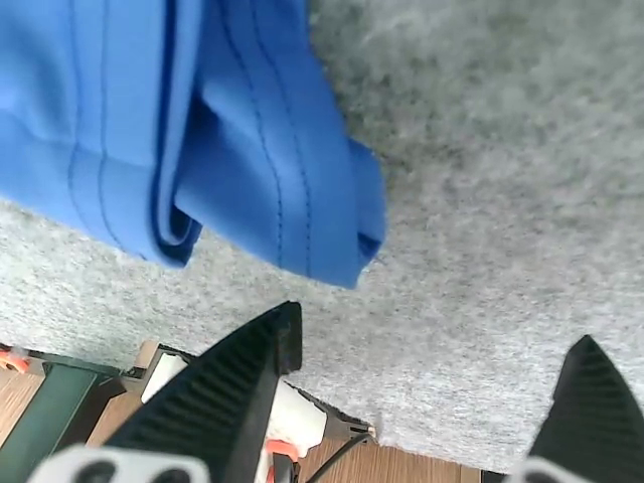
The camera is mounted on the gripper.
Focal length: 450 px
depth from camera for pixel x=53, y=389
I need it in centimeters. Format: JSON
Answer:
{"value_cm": 28.9}
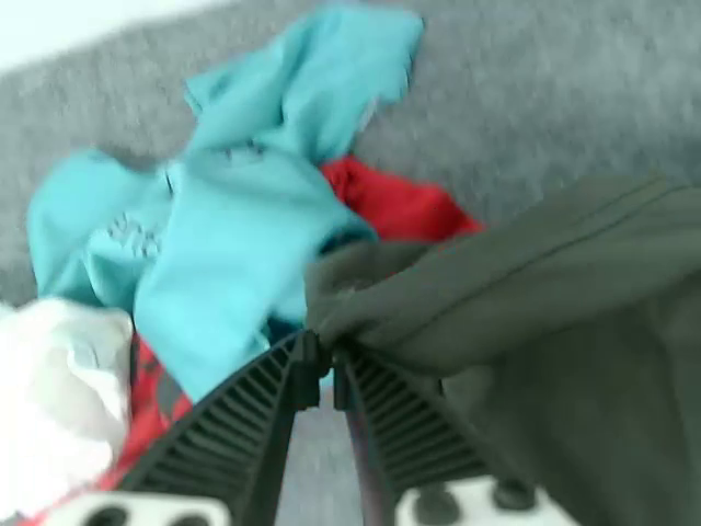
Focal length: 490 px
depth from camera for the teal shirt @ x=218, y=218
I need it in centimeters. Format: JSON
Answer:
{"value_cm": 20.4}
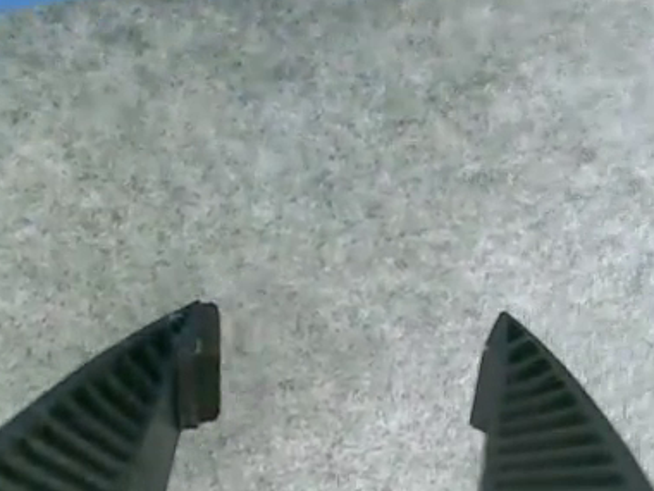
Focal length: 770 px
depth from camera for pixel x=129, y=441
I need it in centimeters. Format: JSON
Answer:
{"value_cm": 9.9}
